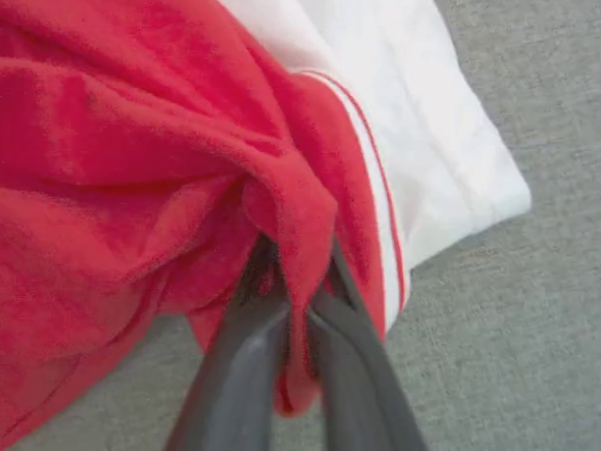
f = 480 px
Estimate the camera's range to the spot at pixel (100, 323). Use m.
0.113 m
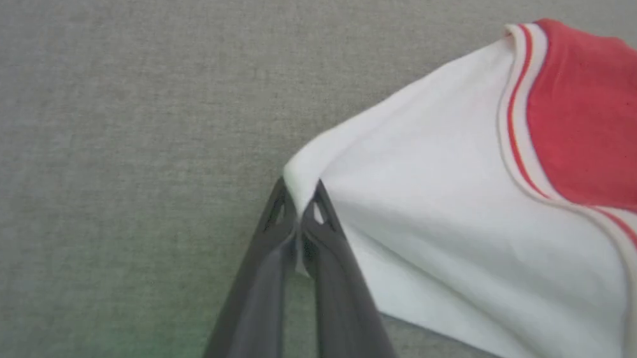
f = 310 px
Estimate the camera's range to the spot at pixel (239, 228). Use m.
0.106 m
